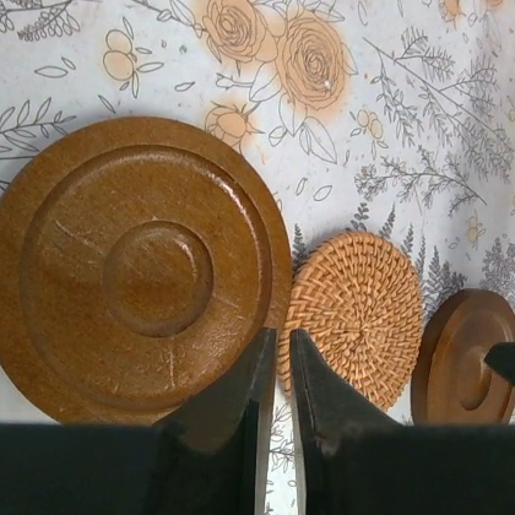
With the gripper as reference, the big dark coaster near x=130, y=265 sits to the left.
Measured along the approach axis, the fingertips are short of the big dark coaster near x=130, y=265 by 2.4 cm.
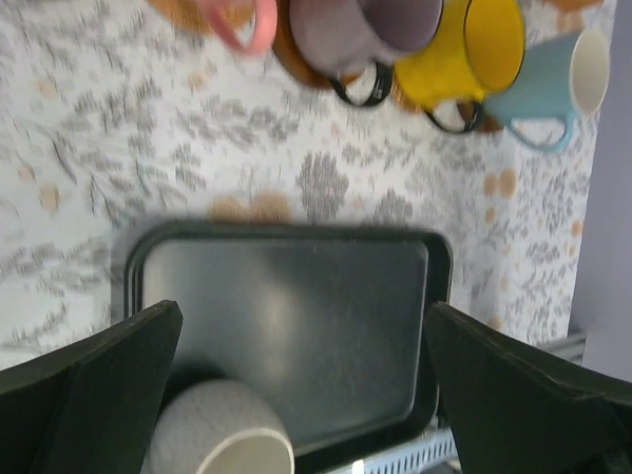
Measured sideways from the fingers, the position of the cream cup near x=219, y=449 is 5.4 cm left.
